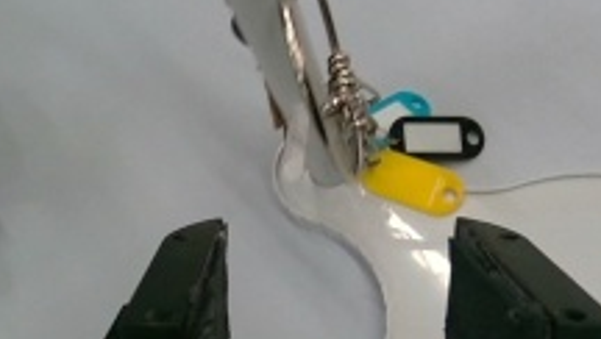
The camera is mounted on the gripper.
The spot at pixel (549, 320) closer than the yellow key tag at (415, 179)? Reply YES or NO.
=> YES.
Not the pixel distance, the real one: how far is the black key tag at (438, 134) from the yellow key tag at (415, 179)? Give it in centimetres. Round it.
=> ~3 cm.
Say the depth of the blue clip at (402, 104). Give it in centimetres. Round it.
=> ~31 cm.
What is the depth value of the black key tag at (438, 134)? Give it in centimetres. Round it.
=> ~30 cm.
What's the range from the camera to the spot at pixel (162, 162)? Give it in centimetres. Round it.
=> ~33 cm.
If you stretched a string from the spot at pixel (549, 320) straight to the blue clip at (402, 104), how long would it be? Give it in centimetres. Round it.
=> ~25 cm.
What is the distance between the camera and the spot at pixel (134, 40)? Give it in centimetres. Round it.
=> ~38 cm.
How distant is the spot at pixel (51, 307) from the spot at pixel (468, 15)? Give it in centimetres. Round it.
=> ~27 cm.
